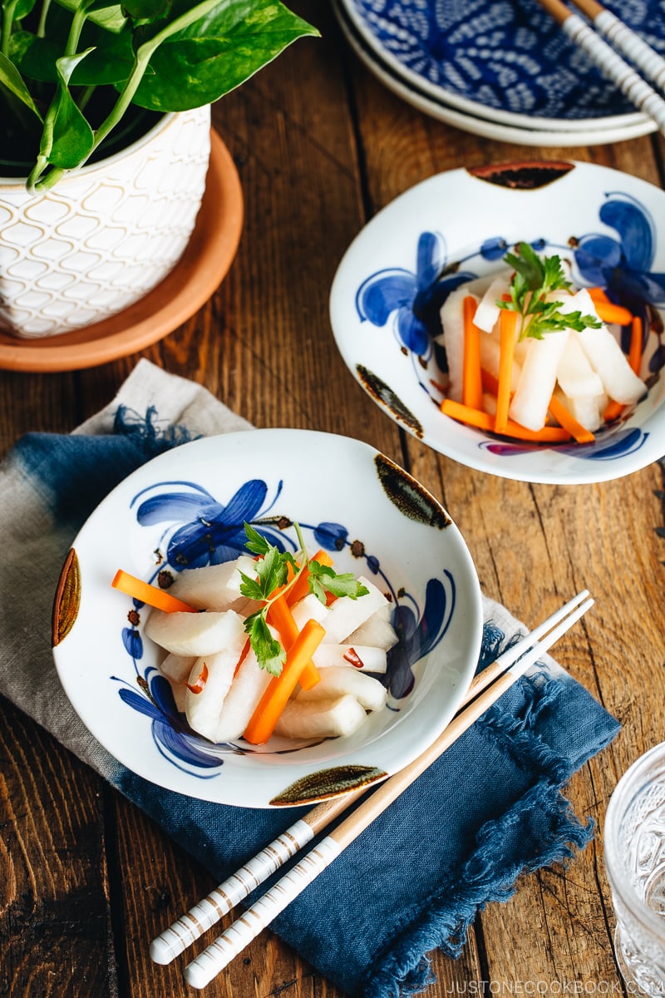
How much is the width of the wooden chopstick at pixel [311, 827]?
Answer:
0.3 inches
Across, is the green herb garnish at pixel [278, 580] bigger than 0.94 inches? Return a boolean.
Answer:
true
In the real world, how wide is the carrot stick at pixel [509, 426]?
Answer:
0.3 inches
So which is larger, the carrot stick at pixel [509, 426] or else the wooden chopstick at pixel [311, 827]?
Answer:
the wooden chopstick
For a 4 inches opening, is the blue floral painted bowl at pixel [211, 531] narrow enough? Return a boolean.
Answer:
false
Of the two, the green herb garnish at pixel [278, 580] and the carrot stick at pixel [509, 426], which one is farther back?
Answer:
the carrot stick
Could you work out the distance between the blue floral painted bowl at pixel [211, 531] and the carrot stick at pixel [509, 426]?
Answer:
5.4 inches
